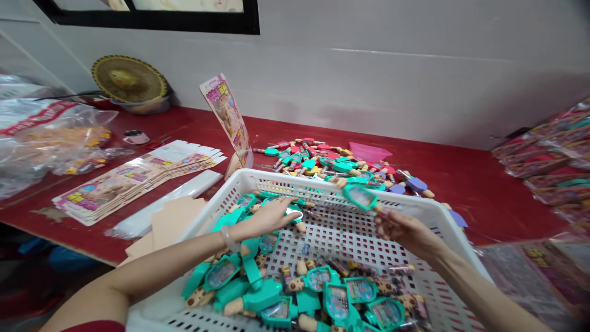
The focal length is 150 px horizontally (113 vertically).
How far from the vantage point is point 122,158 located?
28.61 inches

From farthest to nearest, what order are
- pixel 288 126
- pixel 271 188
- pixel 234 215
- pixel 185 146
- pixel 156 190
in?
pixel 288 126 → pixel 185 146 → pixel 156 190 → pixel 271 188 → pixel 234 215

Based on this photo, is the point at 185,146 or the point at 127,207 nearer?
the point at 127,207

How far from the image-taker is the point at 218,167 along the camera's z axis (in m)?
0.71

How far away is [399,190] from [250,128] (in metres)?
1.00

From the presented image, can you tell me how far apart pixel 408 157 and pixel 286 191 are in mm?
831

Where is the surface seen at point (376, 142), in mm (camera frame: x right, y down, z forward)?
(582, -212, 985)

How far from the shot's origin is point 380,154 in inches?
30.11

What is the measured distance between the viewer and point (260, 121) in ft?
3.69

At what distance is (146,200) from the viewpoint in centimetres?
56.9

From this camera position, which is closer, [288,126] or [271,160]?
[271,160]

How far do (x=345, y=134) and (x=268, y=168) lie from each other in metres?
0.69

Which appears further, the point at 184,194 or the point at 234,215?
the point at 184,194

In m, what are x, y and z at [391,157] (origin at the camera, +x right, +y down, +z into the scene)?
(0.594, -0.068, 0.856)

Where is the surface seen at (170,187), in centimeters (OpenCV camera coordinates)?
(-50.8, 11.8, 61.3)

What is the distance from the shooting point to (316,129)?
1103 millimetres

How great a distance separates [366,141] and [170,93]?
1.55 meters

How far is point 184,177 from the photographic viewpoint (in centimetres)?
65.6

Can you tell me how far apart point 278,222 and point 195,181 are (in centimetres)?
48.8

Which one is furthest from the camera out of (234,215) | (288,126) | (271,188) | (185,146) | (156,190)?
(288,126)

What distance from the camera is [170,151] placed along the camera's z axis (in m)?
0.76

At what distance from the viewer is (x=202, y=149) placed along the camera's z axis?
0.78 metres

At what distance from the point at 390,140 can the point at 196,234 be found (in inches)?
49.29
